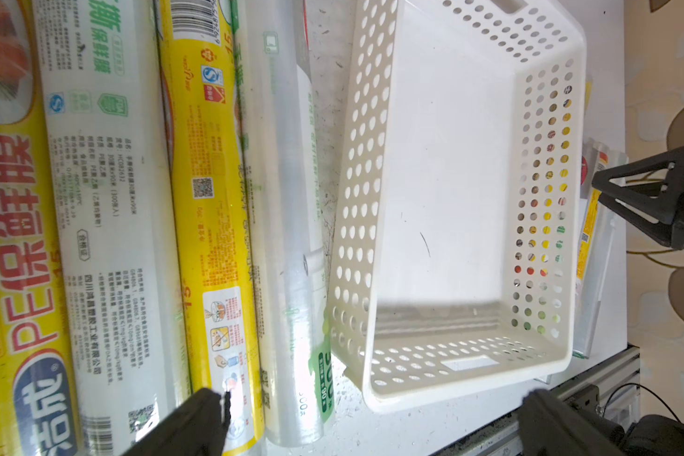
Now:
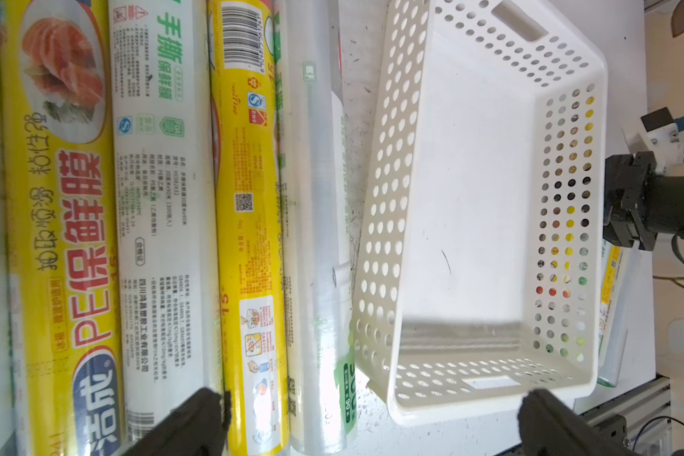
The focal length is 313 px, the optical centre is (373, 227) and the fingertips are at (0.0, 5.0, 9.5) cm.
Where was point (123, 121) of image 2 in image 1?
[54, 98]
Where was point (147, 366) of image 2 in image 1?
[99, 368]
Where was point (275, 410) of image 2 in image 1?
[247, 404]
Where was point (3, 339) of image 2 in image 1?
out of view
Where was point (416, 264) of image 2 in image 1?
[392, 248]
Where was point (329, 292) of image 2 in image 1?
[301, 281]
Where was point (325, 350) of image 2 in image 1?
[298, 340]
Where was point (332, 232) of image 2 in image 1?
[303, 218]
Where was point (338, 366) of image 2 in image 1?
[313, 356]
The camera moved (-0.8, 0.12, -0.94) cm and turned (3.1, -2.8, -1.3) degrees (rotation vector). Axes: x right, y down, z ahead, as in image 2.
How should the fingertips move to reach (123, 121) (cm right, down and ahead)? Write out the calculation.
In image 1: (54, 98)
Lens distortion: small
Without the rotation = (54, 98) rotated by (-3.1, 2.8, 1.3) degrees = (92, 116)
Shift in x = 92 − 123 = -31 px
Pixels from centre = 92 − 373 = -281 px
Depth = (focal length × move right − pixels from centre × move ahead) ÷ shift = (313 × (-0.8) − (-281) × (-0.94)) ÷ (-31) = (-250.4 − 264.14) ÷ (-31) = -514.54 ÷ (-31) = 16.6 cm
Right of the camera ≈ -13.3 cm
Down from the camera ≈ -5.3 cm
From the fingertips = (right, down, depth) − fingertips = (-13.3, -5.3, 16.6) − (0.0, 5.0, 9.5) = (-13.3, -10.3, 7.1) cm
Between the fingers? no
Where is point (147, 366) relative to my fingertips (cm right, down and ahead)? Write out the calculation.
In image 1: (99, 368)
Lens distortion: small
Without the rotation = (99, 368) rotated by (-3.1, 2.8, 1.3) degrees = (115, 377)
Shift in x = 115 − 147 = -32 px
Pixels from centre = 115 − 373 = -258 px
Depth = (focal length × move right − pixels from centre × move ahead) ÷ shift = (313 × (-0.8) − (-258) × (-0.94)) ÷ (-32) = (-250.4 − 242.52) ÷ (-32) = -492.92 ÷ (-32) = 15.4 cm
Right of the camera ≈ -11.2 cm
Down from the camera ≈ 6.4 cm
From the fingertips = (right, down, depth) − fingertips = (-11.2, 6.4, 15.4) − (0.0, 5.0, 9.5) = (-11.2, 1.4, 5.9) cm
Between the fingers? no
